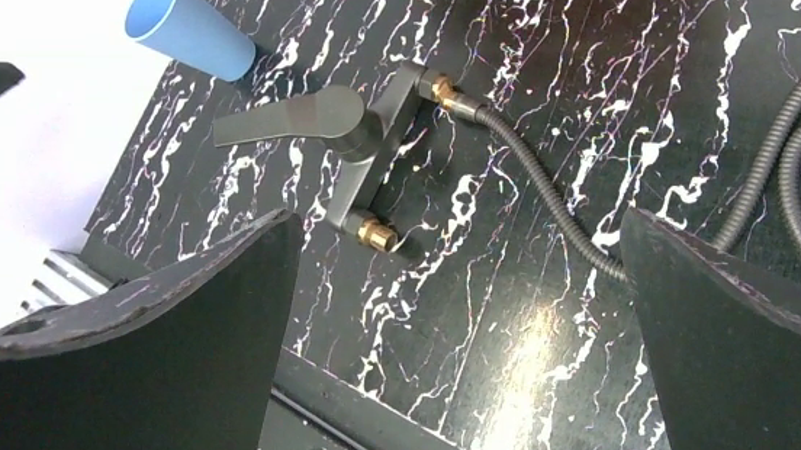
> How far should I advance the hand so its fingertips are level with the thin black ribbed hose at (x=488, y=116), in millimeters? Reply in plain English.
Along the gripper's pointing direction, the thin black ribbed hose at (x=488, y=116) lies ahead of the fingertips by 259 millimeters.
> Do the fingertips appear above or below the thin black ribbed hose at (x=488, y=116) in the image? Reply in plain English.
The fingertips appear below the thin black ribbed hose at (x=488, y=116) in the image.
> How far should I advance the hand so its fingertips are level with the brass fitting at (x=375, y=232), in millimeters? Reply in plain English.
Along the gripper's pointing direction, the brass fitting at (x=375, y=232) lies ahead of the fingertips by 177 millimeters.
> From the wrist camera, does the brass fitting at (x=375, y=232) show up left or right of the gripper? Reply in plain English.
Relative to the gripper, the brass fitting at (x=375, y=232) is on the left.
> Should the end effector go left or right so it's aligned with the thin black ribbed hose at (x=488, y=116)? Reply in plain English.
The thin black ribbed hose at (x=488, y=116) is positioned to the gripper's right.
